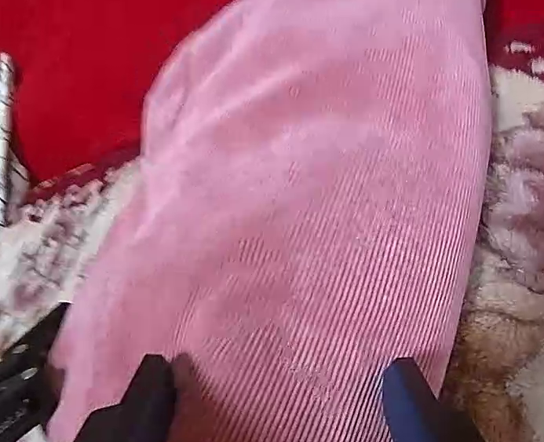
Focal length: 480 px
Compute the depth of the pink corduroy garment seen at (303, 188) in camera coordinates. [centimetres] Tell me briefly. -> Looks like 15.4 cm.
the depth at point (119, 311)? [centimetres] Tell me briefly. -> 14.9 cm, roughly.
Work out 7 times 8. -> 56
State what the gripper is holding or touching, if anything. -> Possibly touching the pink ribbed fabric; no clear grip visible
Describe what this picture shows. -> A piece of pink ribbed fabric lies on a fluffy patterned blanket with red and cream areas, with dark gripper parts visible at the bottom edge.
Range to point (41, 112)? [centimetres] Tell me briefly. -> Approximately 64.6 cm.
